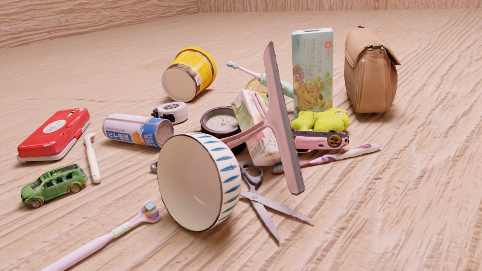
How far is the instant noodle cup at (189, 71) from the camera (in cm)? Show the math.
Edge pixels: (209, 54), (168, 95)
Actual span ≈ 14.9 cm
Span in the image = √((209 − 168)² + (95 − 54)²) = 58 px
Focal length ≈ 350 px
Distance from the camera = focal length × actual span / span in the image = 350 × 14.9 / 58 = 89.9 cm
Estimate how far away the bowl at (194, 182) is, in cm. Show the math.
Edge pixels: (199, 132), (199, 231)
Actual span ≈ 12.1 cm
Span in the image = 231 − 132 = 99 px
Distance from the camera = focal length × actual span / span in the image = 350 × 12.1 / 99 = 42.8 cm
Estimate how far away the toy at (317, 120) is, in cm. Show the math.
Edge pixels: (291, 121), (350, 123)
Actual span ≈ 10.7 cm
Span in the image = √((350 − 291)² + (123 − 121)²) = 59 px
Distance from the camera = focal length × actual span / span in the image = 350 × 10.7 / 59 = 63.5 cm
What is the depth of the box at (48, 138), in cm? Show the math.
Edge pixels: (23, 162), (85, 108)
Actual span ≈ 16.6 cm
Span in the image = √((85 − 23)² + (162 − 108)²) = 82 px
Distance from the camera = focal length × actual span / span in the image = 350 × 16.6 / 82 = 70.9 cm
